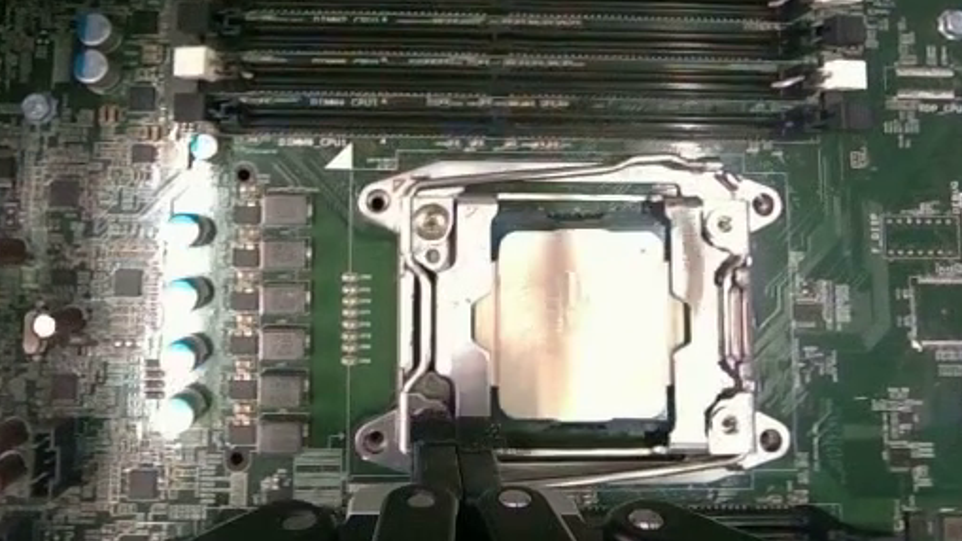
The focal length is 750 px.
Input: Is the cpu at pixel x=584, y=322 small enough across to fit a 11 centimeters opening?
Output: yep
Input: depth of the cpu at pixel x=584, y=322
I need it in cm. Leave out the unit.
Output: 17.4
